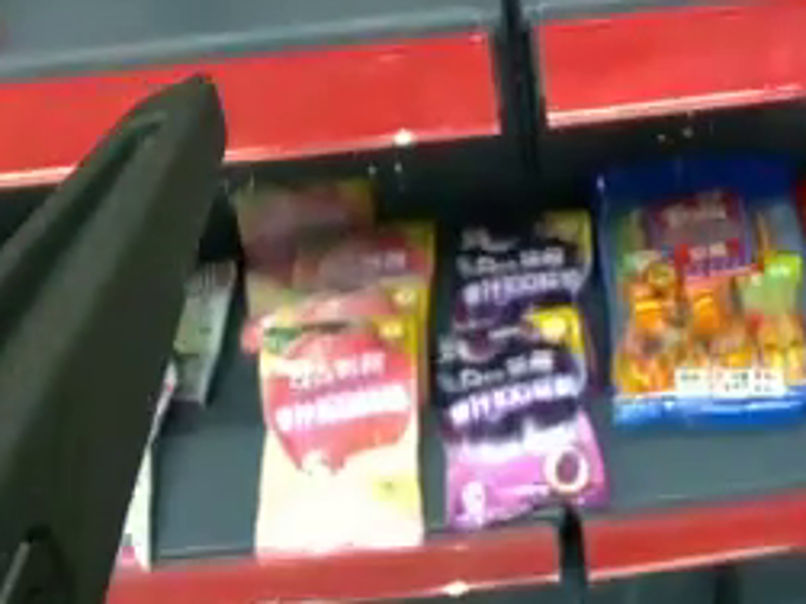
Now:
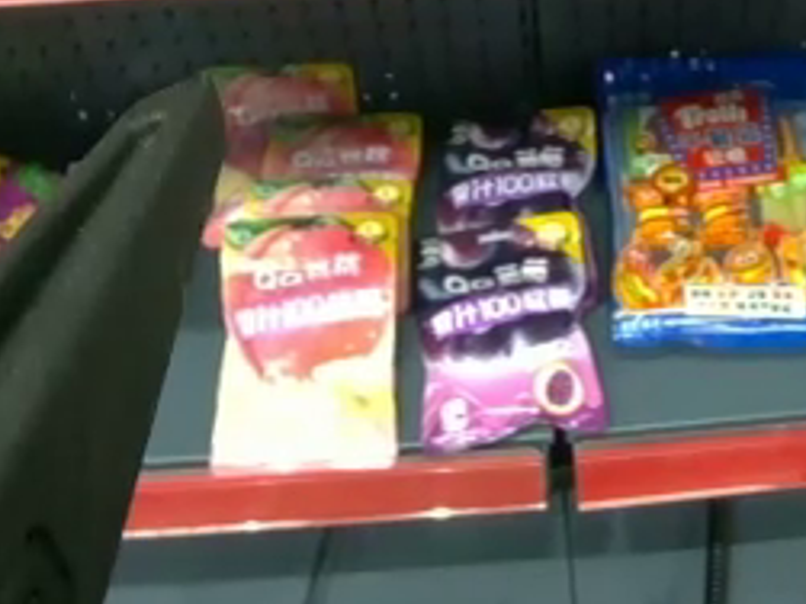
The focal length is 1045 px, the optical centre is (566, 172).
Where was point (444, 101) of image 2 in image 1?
[454, 208]
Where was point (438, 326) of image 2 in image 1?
[456, 415]
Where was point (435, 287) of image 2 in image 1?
[452, 380]
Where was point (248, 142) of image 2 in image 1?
[278, 252]
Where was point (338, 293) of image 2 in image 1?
[366, 390]
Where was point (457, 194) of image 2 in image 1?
[469, 294]
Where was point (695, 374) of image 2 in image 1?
[688, 451]
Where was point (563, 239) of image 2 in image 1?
[565, 332]
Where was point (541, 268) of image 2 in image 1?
[546, 359]
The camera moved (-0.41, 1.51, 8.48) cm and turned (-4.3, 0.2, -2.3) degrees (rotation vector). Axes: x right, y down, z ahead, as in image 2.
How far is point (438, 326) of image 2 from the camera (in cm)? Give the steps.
Same point in image 1: (456, 415)
Lens distortion: small
With the camera's turn undone = (456, 415) rotated by (4.3, -0.2, 2.3) degrees = (446, 329)
Disparity in x = 446 - 438 = 8 px, too small to triangulate
Depth ≈ 65.5 cm
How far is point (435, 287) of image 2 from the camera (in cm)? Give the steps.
Same point in image 1: (452, 380)
Lens distortion: small
With the camera's turn undone = (452, 380) rotated by (4.3, -0.2, 2.3) degrees = (443, 295)
Disparity in x = 443 - 435 = 8 px, too small to triangulate
Depth ≈ 67.7 cm
